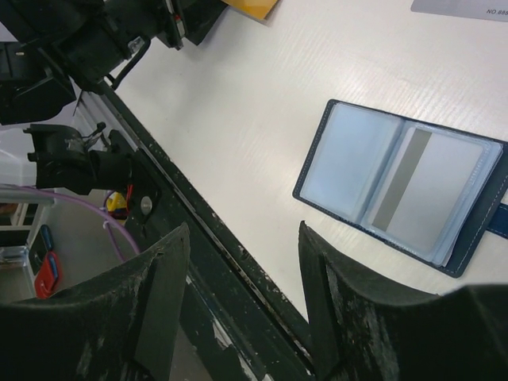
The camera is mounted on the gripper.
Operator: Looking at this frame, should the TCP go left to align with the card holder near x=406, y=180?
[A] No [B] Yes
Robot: [A]
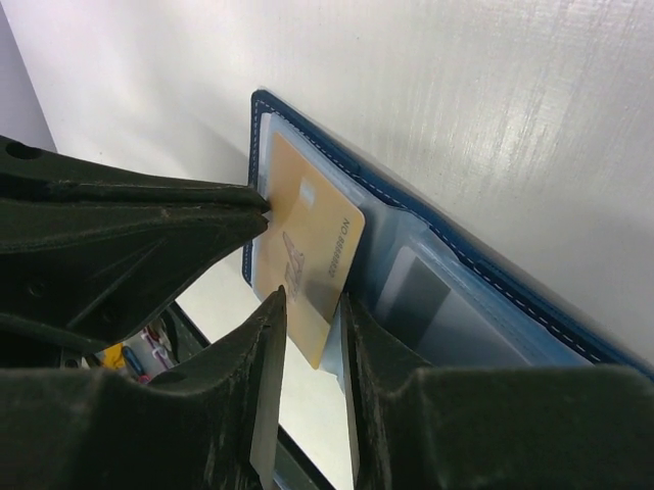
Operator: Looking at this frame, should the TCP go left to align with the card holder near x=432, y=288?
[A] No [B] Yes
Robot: [A]
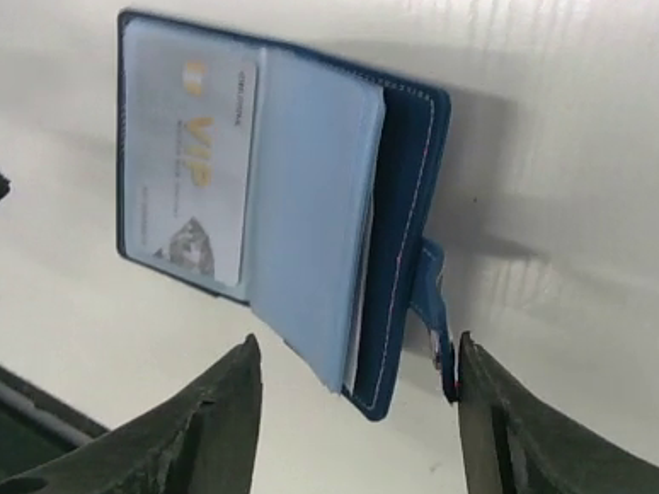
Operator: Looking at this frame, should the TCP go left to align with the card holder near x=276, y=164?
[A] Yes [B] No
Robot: [A]
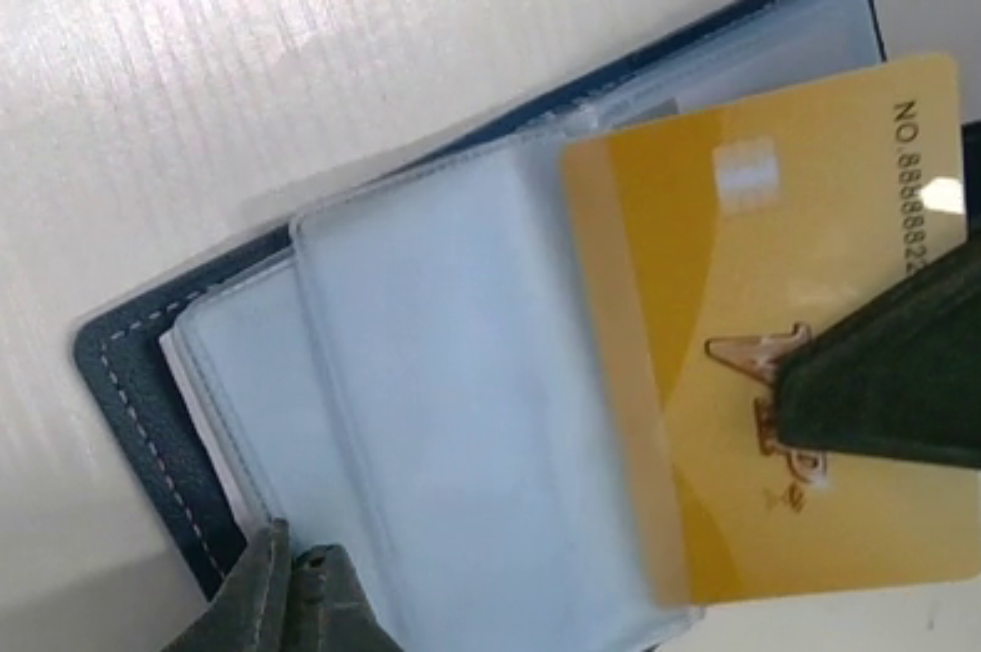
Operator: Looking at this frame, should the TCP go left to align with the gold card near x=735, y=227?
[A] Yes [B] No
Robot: [B]
